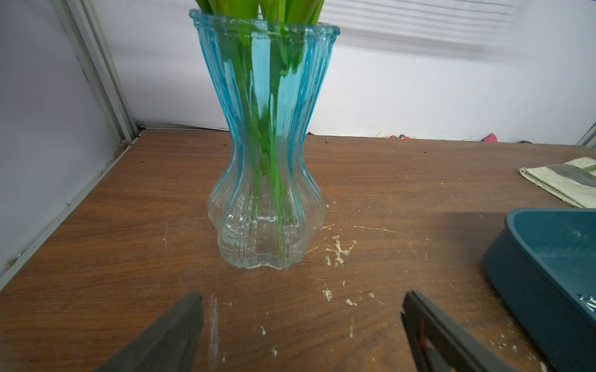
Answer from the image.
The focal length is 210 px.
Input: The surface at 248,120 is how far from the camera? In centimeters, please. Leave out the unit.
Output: 13
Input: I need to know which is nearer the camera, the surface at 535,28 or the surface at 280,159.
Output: surface at 280,159
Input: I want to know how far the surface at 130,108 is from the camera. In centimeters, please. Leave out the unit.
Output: 41
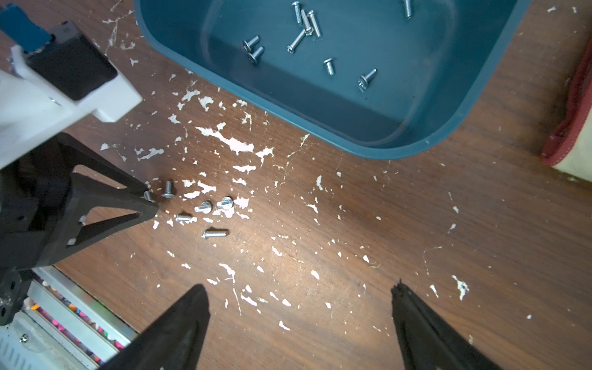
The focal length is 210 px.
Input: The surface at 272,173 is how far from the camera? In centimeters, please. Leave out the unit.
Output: 20
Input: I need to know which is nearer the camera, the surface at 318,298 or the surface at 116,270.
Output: surface at 318,298
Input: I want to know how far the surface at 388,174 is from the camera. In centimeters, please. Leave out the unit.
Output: 18
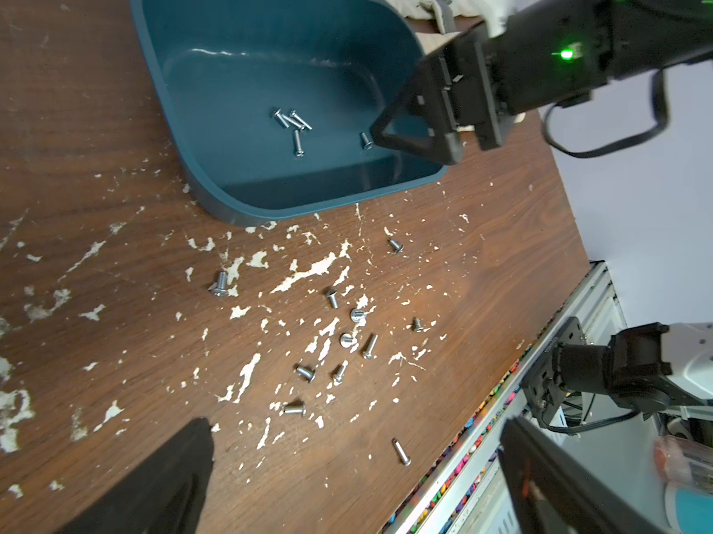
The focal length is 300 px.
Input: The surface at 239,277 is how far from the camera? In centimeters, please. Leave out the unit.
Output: 23
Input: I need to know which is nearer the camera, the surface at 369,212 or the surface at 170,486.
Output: surface at 170,486
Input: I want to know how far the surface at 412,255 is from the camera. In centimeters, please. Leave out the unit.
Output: 34
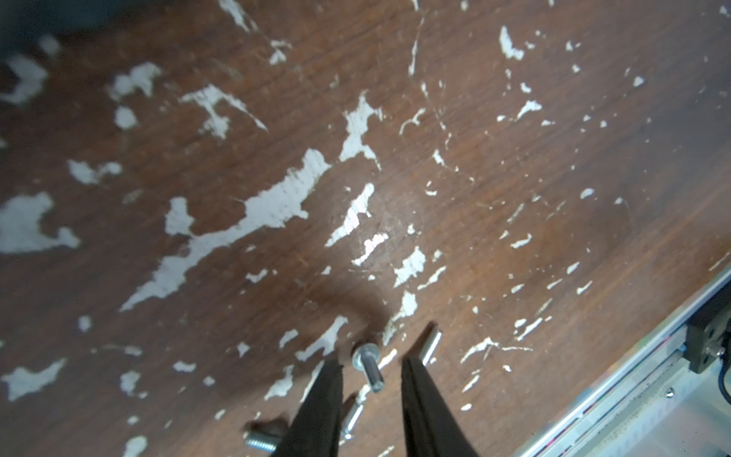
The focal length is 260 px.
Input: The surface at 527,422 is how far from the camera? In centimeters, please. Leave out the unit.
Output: 17
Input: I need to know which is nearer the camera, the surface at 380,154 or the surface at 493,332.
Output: surface at 380,154
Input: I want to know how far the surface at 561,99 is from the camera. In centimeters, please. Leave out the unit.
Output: 10
